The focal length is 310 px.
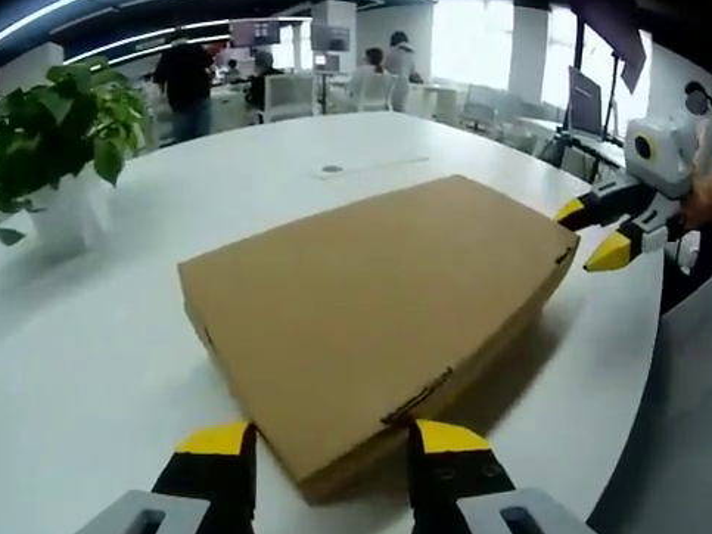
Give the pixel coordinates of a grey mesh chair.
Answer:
[706, 422]

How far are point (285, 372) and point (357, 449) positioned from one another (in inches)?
1.67

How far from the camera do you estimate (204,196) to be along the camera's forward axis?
1.594 ft

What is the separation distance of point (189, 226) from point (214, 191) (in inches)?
5.03

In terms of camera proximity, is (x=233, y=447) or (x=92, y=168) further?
(x=92, y=168)

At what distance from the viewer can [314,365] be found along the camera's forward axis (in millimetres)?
122

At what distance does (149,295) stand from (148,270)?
2.02 inches

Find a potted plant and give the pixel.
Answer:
(58, 142)

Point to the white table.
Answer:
(42, 378)

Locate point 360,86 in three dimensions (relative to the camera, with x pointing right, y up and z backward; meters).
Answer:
(0.074, 1.861, -2.828)

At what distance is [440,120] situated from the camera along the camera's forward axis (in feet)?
14.833

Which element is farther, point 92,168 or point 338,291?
point 92,168

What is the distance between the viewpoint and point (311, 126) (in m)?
0.937

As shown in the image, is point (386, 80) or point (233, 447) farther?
point (386, 80)

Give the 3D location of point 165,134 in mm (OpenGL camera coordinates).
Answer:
(-1723, 1260, -2306)

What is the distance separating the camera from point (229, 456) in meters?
0.077

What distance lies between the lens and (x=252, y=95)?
240.2 cm

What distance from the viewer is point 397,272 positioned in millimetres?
173

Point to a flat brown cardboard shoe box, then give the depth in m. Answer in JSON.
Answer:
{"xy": [367, 310], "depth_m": 0.148}

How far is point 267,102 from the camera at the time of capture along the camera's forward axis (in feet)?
7.488

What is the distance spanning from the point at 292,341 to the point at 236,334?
2.7 cm
